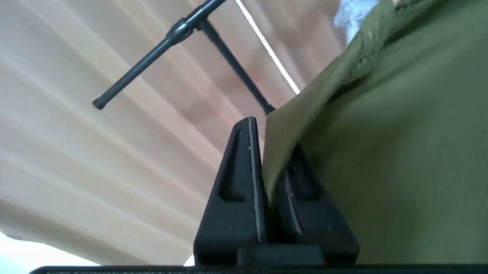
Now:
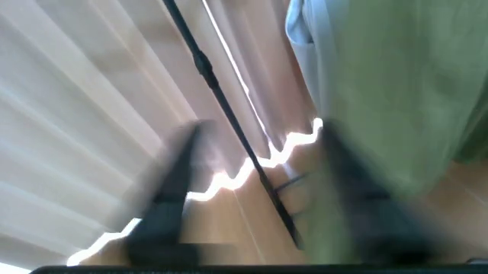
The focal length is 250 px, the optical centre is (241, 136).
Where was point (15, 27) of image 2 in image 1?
[128, 97]
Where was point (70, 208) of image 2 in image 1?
[167, 232]
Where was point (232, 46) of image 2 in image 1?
[298, 82]
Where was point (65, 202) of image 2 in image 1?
[163, 227]
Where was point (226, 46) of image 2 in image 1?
[293, 83]
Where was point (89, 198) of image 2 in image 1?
[181, 223]
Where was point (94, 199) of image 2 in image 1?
[185, 225]
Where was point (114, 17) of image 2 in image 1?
[195, 76]
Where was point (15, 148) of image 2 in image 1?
[129, 185]
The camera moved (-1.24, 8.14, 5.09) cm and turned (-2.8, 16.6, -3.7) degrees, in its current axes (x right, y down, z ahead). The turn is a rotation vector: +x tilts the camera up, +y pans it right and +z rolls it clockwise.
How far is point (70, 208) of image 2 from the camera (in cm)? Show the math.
Match in image 1: (167, 232)
Lens distortion: small
Without the rotation = (167, 232) rotated by (2.8, -16.6, 3.7) degrees = (74, 223)
Disparity in y = 223 - 208 = 15 px
Pixels from centre = 223 - 136 = 87 px
Depth = (focal length * move down - pixels from centre * move ahead) / disparity = (250 * 8.14 - 87 * 5.09) / 15 = (2035 - 442.83) / 15 = 1592.17 / 15 = 106.1 cm
